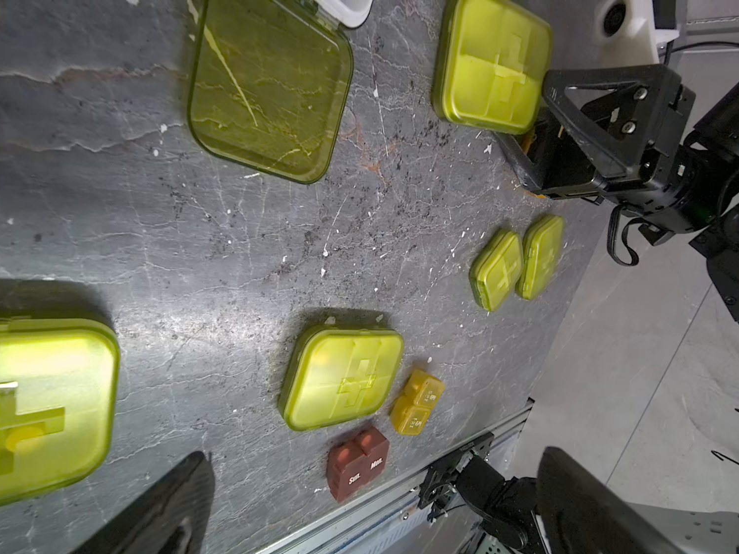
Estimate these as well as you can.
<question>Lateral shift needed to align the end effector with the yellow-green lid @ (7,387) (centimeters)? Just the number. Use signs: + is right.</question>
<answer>-12.7</answer>
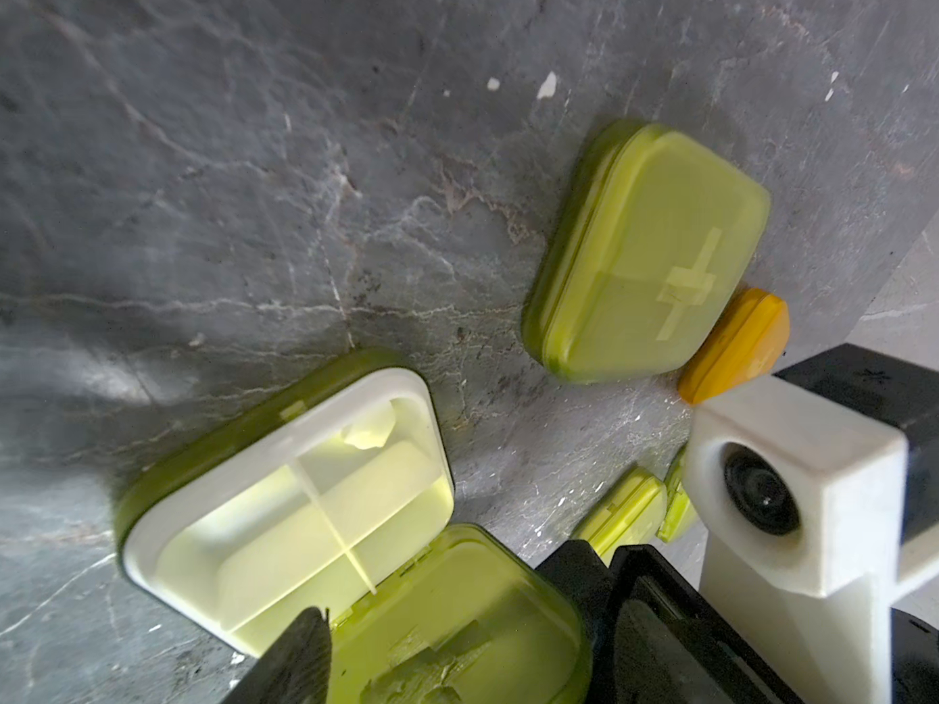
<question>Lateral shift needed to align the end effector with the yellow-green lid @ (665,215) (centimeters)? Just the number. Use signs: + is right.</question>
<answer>5.1</answer>
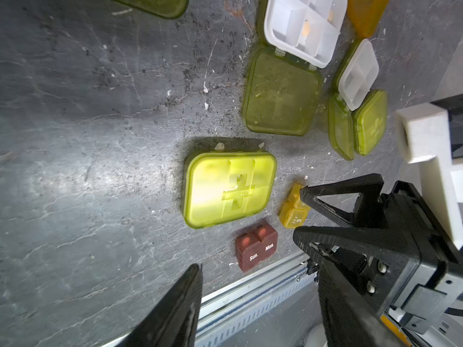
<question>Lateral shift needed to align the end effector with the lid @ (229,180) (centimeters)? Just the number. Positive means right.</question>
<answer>-2.9</answer>
